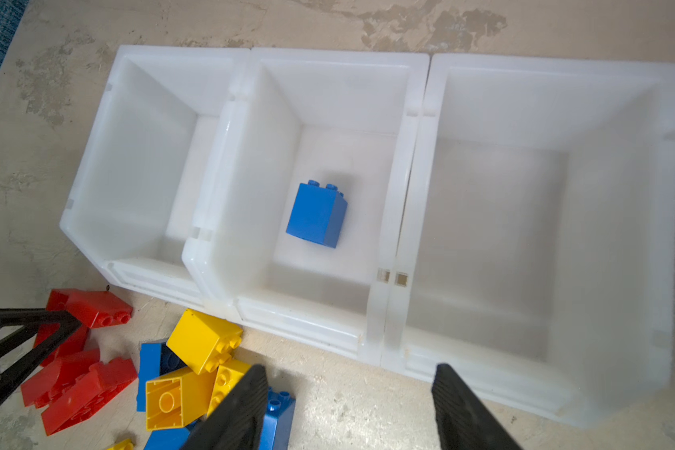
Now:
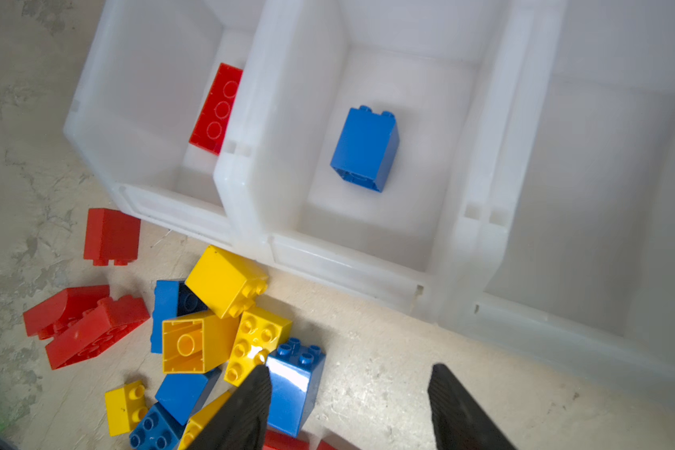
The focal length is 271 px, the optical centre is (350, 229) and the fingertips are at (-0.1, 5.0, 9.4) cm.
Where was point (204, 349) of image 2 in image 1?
[182, 404]
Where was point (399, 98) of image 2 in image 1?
[345, 167]
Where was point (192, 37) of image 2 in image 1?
[169, 129]
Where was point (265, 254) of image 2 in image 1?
[233, 314]
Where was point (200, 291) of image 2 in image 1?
[179, 350]
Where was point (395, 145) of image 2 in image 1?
[342, 208]
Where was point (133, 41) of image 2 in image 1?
[118, 144]
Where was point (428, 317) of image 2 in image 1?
[373, 361]
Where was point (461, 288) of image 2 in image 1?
[388, 338]
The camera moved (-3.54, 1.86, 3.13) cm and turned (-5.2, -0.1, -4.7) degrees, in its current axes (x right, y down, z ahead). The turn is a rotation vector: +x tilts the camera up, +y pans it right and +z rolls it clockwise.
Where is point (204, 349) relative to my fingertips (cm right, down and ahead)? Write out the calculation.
Same point in image 1: (182, 404)
Lens distortion: small
With the camera's turn undone = (182, 404) rotated by (5.2, 0.1, 4.7) degrees = (179, 358)
Disparity in x = 179 − 204 = -25 px
Pixels from centre = 179 − 350 = -171 px
Depth = (focal length × move right − pixels from centre × move ahead) ÷ disparity = (271 × (-3.54) − (-171) × 3.13) ÷ (-25) = (-959.34 − (-535.23)) ÷ (-25) = -424.11 ÷ (-25) = 17.0 cm
Right of the camera ≈ -9.2 cm
Down from the camera ≈ 7.1 cm
From the fingertips = (right, down, depth) − fingertips = (-9.2, 7.1, 17.0) − (-0.1, 5.0, 9.4) = (-9.1, 2.1, 7.6) cm
If I closed now, would that point be between the fingertips? no
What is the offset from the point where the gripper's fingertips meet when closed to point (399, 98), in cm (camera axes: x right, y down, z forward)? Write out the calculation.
Same point in image 1: (345, 167)
Lens distortion: small
With the camera's turn undone = (345, 167) rotated by (5.2, 0.1, 4.7) degrees = (352, 140)
Disparity in x = 352 − 399 = -47 px
Pixels from centre = 352 − 350 = 2 px
Depth = (focal length × move right − pixels from centre × move ahead) ÷ disparity = (271 × (-3.54) − 2 × 3.13) ÷ (-47) = (-959.34 − 6.26) ÷ (-47) = -965.6 ÷ (-47) = 20.5 cm
Right of the camera ≈ 3.7 cm
Down from the camera ≈ -9.3 cm
From the fingertips = (right, down, depth) − fingertips = (3.7, -9.3, 20.5) − (-0.1, 5.0, 9.4) = (3.8, -14.3, 11.1) cm
If I closed now, would that point be between the fingertips? no
